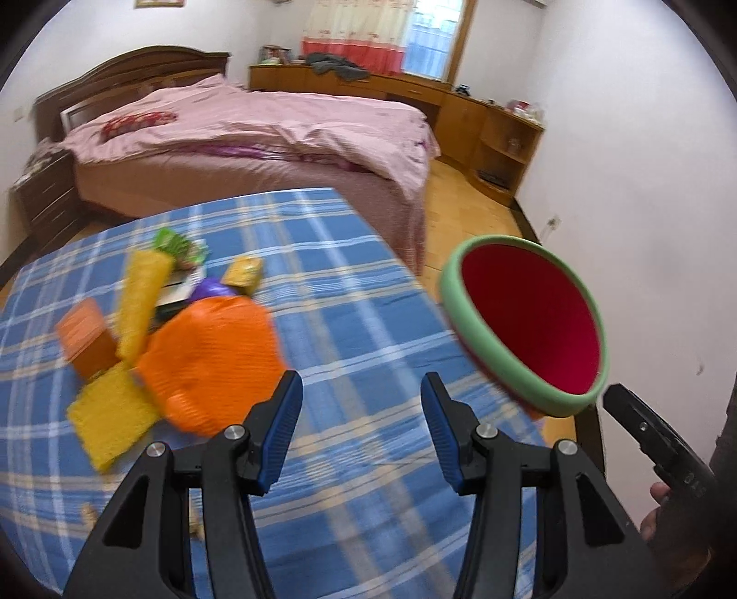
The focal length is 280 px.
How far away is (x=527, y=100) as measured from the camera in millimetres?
1885

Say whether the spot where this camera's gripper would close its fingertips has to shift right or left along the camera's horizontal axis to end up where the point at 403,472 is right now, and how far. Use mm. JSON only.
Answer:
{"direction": "right", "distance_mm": 25}

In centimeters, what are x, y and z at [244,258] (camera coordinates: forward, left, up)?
(24.7, 11.3, 4.3)

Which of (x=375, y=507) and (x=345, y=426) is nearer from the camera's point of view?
(x=375, y=507)

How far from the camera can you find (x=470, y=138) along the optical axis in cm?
229.8

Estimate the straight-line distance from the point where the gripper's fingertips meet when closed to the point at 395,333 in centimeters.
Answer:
11.0

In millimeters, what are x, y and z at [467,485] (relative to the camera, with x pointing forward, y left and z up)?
(64, -29, -50)

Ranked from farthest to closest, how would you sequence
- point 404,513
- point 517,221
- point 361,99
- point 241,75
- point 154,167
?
point 241,75, point 517,221, point 361,99, point 154,167, point 404,513

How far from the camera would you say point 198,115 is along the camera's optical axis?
1046 mm

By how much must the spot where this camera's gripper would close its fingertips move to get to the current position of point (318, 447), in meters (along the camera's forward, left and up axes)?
(0.031, 0.029, -0.055)

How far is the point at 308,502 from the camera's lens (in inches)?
5.32

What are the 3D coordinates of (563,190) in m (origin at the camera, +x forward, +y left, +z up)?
(1.293, -1.195, 0.691)

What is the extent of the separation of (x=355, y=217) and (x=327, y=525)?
0.340 m

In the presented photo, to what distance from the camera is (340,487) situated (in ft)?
0.476

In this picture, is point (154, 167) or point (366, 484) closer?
point (366, 484)

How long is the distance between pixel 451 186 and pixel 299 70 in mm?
2153

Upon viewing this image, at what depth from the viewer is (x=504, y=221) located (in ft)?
6.260

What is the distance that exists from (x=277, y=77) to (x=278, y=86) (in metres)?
0.127

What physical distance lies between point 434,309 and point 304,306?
120mm

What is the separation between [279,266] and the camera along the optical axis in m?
0.270

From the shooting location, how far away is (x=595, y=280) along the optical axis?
93.4 cm

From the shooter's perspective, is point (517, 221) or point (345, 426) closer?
point (345, 426)

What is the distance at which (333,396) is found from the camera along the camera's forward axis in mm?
188

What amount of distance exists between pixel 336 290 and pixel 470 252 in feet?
0.561

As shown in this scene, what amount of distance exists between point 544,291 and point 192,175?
1031 mm

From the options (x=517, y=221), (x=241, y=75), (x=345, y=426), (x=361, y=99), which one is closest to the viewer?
(x=345, y=426)

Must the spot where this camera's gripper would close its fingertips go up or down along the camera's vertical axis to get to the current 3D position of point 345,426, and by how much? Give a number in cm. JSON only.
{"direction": "down", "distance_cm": 4.5}
